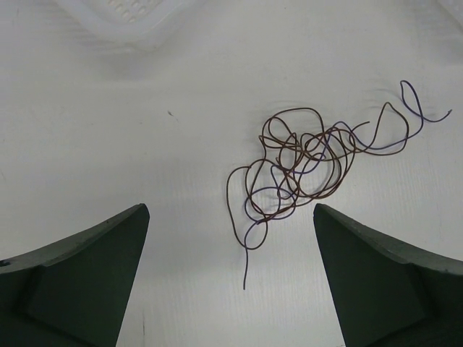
the white perforated plastic basket located at 143,23 along-axis offset from the gripper tips:
25.3 centimeters.
the white perforated plastic basket located at 143,23 sideways correction:
Left by 8.6 centimeters.
